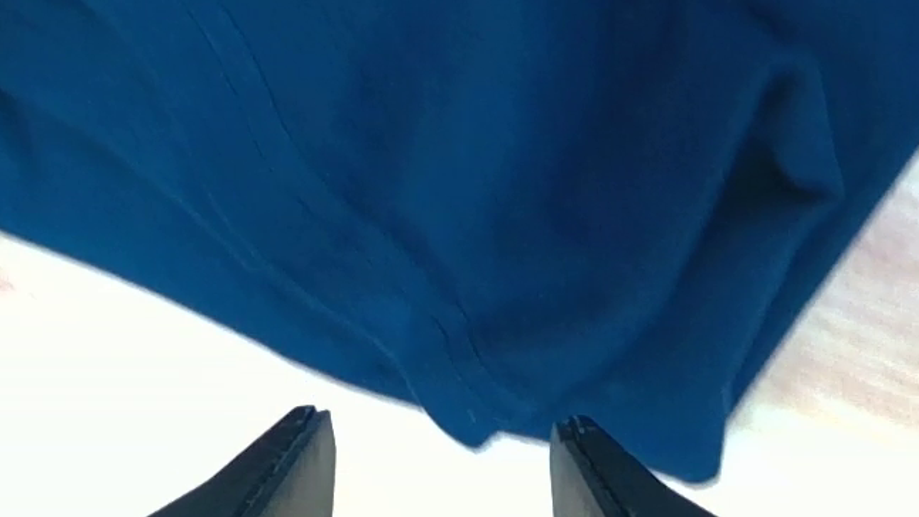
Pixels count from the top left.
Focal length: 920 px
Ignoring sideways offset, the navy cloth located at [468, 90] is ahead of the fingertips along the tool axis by 5.4 cm.
